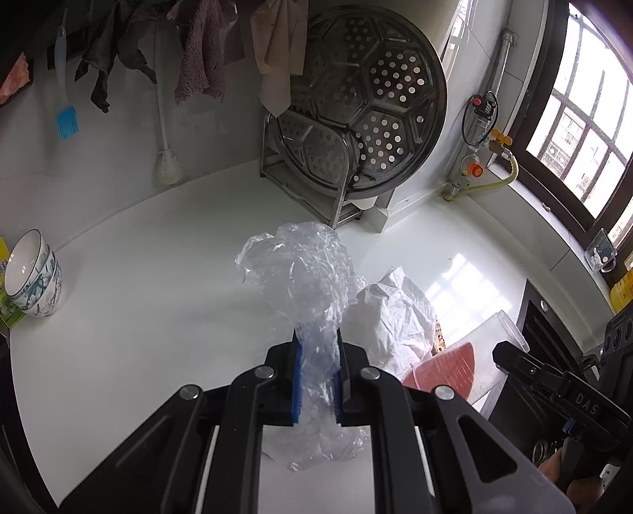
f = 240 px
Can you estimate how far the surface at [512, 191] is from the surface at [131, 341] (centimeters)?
81 centimeters
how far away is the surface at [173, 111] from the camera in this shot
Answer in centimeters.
27 centimeters
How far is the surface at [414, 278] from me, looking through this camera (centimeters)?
37 centimeters
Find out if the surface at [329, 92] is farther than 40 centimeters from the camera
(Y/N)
N
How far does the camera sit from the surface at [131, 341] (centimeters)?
23 centimeters
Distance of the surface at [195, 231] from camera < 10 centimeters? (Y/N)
N
